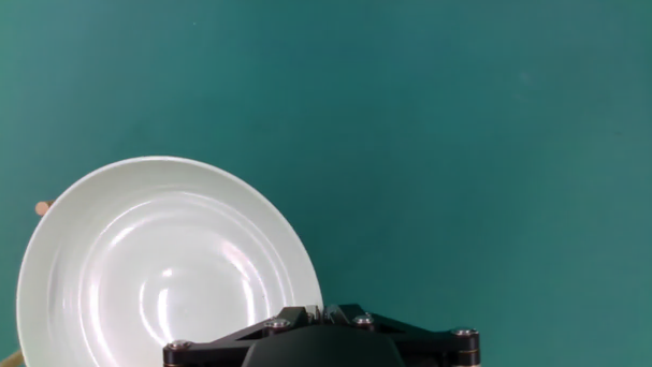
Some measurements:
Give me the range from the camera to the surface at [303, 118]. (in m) 0.428 meters
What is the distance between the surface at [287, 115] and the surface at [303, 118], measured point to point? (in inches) 0.6 inches
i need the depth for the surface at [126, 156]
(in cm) 42.3 centimeters
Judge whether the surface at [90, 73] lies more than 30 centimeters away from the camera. Yep
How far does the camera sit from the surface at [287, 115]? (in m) 0.427 meters
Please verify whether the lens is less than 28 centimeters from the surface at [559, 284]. Nope
